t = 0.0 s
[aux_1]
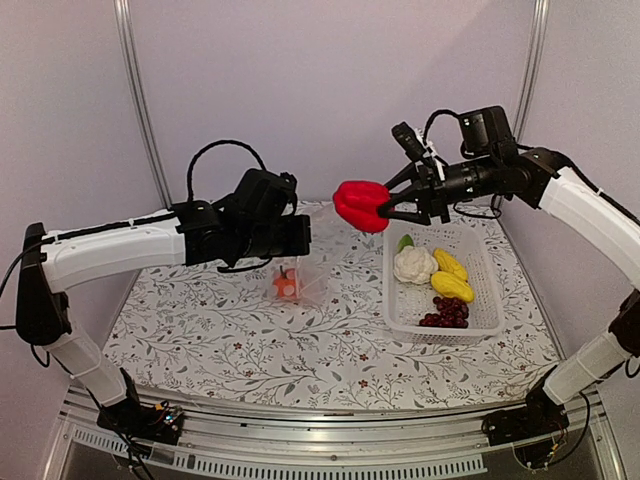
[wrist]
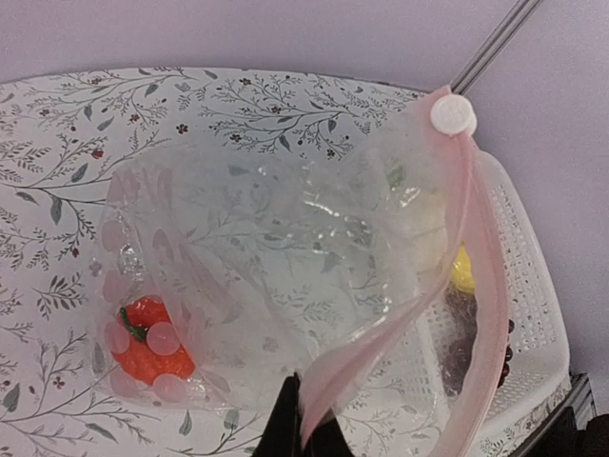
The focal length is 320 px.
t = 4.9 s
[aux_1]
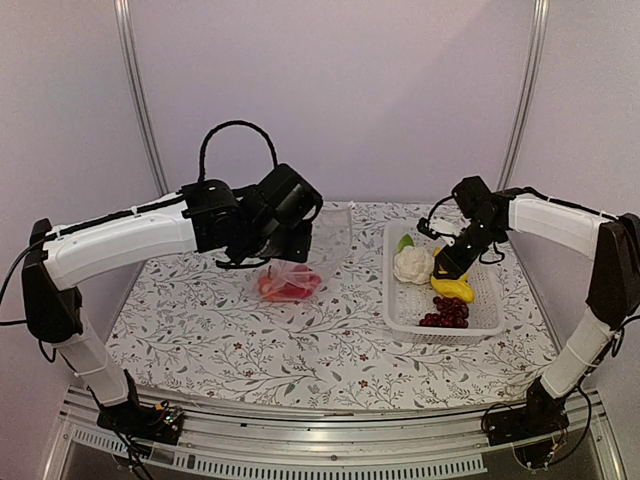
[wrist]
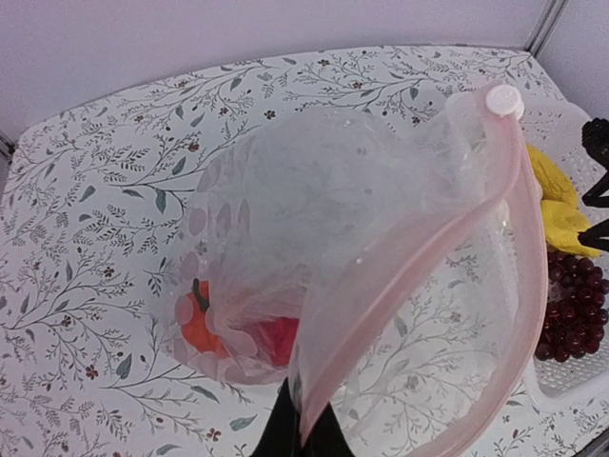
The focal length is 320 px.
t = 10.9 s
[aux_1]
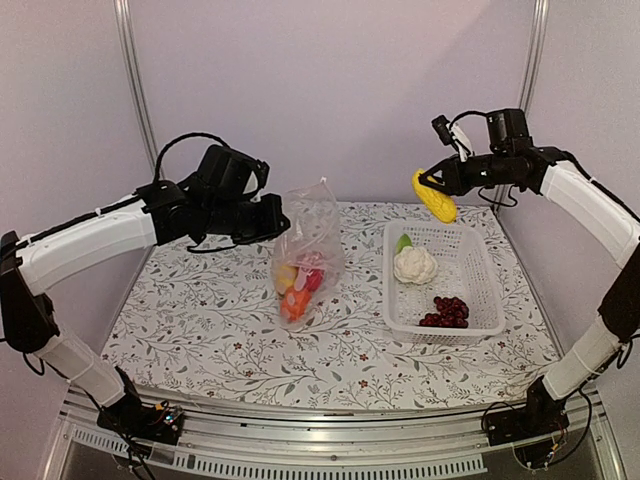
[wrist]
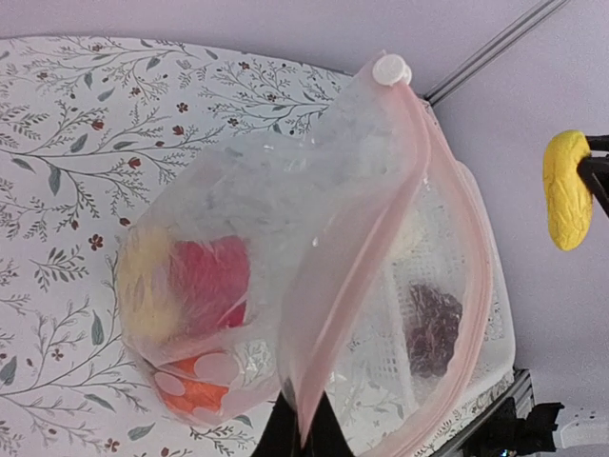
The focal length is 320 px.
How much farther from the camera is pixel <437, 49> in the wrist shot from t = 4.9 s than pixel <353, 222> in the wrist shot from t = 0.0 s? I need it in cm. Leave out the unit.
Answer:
10.3
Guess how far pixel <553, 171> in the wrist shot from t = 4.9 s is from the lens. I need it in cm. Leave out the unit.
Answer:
34.3
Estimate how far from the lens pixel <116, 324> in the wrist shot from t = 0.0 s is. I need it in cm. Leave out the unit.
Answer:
25.5
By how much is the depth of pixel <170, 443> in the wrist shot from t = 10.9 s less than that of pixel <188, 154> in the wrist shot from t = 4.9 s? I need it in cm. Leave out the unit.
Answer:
16.1
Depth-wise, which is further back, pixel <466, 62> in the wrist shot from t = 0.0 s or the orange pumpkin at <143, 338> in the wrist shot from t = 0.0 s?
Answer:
pixel <466, 62> in the wrist shot from t = 0.0 s
